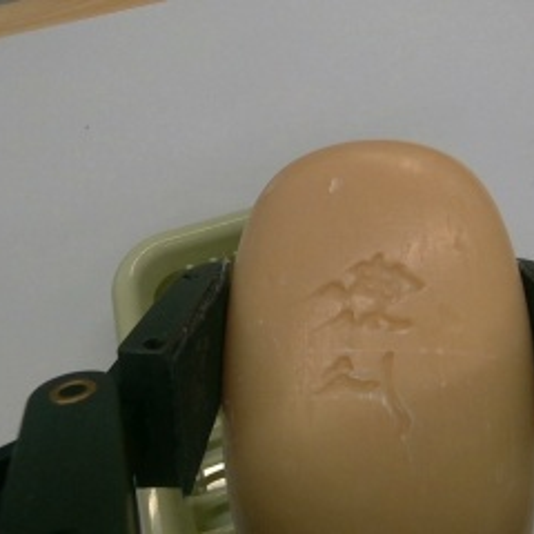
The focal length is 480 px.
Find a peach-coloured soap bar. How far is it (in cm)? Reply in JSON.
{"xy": [381, 394], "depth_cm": 6.8}
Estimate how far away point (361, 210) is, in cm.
7.9
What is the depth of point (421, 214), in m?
0.079
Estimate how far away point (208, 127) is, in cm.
23.2
